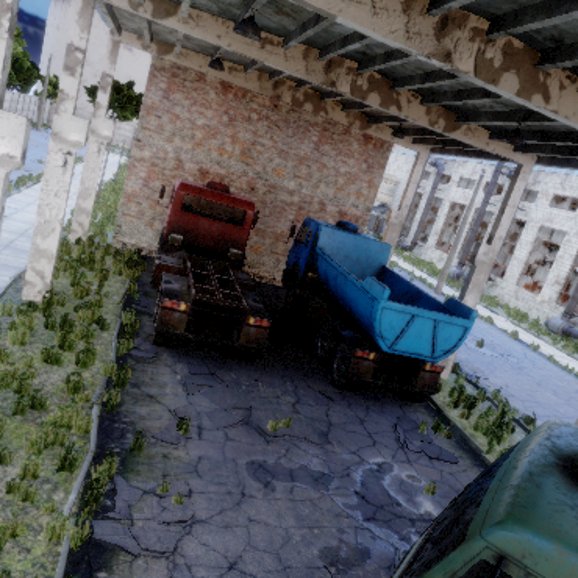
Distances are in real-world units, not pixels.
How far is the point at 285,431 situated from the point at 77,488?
14.5ft

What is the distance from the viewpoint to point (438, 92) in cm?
1333

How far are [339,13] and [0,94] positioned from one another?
15.9 ft

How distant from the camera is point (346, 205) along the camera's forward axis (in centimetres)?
2279

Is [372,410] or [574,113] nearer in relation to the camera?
[574,113]

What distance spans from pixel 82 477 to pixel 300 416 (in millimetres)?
5292

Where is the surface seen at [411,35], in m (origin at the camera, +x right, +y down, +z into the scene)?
(1.92, -3.93, 7.74)

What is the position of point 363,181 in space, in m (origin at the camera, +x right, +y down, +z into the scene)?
(3.43, -4.83, 22.63)

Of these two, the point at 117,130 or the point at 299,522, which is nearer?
the point at 299,522

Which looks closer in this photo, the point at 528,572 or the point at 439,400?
the point at 528,572

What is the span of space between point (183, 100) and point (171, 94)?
506mm

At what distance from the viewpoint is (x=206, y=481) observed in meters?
8.44

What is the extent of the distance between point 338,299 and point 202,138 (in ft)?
30.3

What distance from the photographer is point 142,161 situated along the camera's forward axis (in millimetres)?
20351

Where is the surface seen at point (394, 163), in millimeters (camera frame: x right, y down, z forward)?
(14102, -16553, 65730)

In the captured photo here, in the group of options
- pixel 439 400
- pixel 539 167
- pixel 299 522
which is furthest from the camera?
pixel 539 167

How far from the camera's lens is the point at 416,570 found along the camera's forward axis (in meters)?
4.07

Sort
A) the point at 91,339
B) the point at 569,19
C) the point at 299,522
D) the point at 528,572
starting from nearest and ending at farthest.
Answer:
the point at 528,572
the point at 569,19
the point at 299,522
the point at 91,339

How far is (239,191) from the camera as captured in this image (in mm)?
21543

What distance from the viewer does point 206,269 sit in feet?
51.8

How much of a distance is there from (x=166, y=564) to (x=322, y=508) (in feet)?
9.77

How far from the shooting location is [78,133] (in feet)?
41.2

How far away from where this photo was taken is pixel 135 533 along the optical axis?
22.7ft
